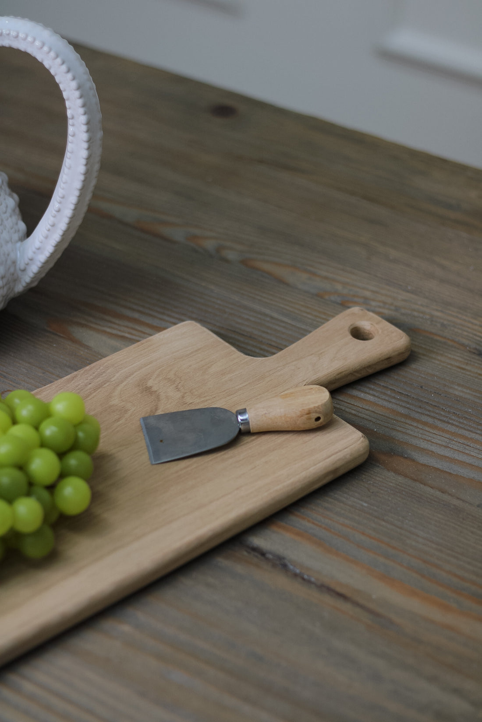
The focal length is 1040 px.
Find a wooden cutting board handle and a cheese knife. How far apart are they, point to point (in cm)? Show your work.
Wooden cutting board handle: at (342, 351), depth ≈ 70.2 cm
Cheese knife: at (230, 423), depth ≈ 63.5 cm
Offset across the image ≈ 8.7 cm
Depth offset = 70.2 - 63.5 = 6.7 cm
Distance = sqrt(offset across the image^2 + depth offset^2) = sqrt(8.7^2 + 6.7^2) = 11.0 cm
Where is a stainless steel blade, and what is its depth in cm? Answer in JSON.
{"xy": [187, 432], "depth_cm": 63.2}
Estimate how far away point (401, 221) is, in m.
0.877
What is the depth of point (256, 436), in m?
0.639
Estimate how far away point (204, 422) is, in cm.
63.6
